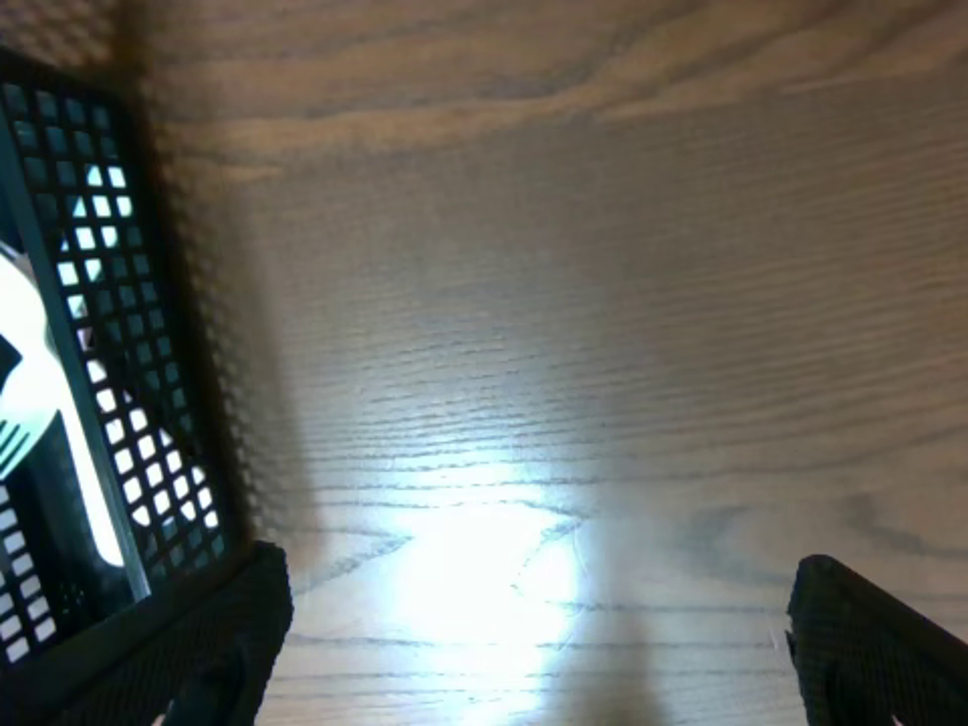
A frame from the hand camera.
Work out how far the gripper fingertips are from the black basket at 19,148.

Approximately 234 millimeters

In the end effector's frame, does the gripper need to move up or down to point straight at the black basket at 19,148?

Up

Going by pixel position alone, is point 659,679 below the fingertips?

Yes

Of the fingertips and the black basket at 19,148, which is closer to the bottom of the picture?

The fingertips

